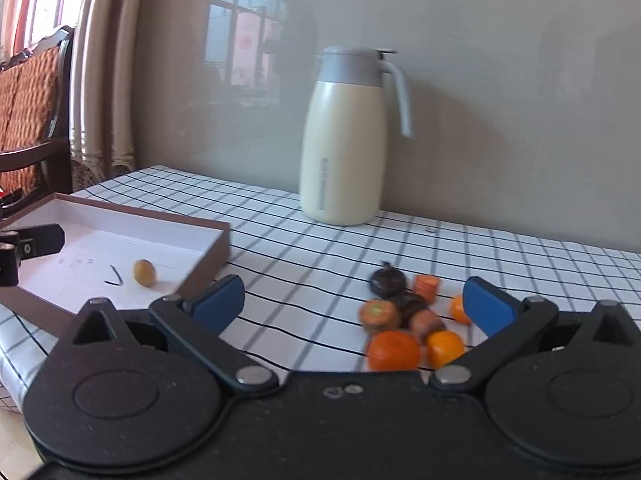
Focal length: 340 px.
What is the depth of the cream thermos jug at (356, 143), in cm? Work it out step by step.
Physical span ≈ 27.3 cm
Endpoints: (348, 225), (366, 48)
Span in the image = √((366 - 348)² + (225 - 48)²) = 178 px
Distance = focal length × physical span / span in the image = 340 × 27.3 / 178 = 52.1 cm
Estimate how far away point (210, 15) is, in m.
0.636
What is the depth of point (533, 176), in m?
0.549
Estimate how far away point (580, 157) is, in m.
0.513
